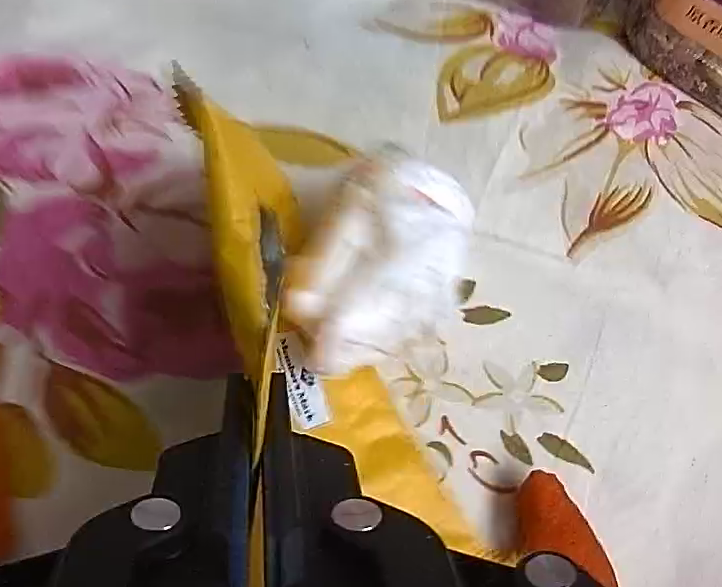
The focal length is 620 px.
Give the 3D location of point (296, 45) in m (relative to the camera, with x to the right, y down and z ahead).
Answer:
(-0.021, -0.088, 0.207)

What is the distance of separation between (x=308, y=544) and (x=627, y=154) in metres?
0.18

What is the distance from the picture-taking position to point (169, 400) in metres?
0.15

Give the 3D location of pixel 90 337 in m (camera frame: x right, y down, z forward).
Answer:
(-0.071, 0.013, 0.153)

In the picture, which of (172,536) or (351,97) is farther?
(351,97)

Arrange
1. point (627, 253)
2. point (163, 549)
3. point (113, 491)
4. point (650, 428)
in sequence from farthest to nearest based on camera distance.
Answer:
point (627, 253) > point (650, 428) > point (113, 491) > point (163, 549)

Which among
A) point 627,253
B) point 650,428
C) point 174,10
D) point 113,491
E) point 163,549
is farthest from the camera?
point 174,10

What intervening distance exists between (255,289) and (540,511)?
3.64 inches

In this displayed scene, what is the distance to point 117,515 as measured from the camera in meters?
0.07

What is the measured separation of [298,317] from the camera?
0.404ft

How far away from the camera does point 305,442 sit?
3.91 inches

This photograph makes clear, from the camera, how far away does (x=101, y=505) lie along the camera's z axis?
5.40 inches

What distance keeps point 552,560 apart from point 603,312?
121 mm

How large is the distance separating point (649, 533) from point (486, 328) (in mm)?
80

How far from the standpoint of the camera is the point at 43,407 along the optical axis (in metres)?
0.14

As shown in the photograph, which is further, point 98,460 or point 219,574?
point 98,460

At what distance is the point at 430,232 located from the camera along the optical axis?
142 millimetres

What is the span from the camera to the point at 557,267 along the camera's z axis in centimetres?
18.4

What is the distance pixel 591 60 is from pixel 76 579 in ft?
0.78

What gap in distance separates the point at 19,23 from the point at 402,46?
0.16 meters

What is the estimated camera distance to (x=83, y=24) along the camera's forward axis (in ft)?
0.69

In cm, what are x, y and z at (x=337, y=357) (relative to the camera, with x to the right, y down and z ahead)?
(-0.5, 1.3, 12.7)

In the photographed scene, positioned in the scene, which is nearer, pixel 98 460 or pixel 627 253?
pixel 98 460
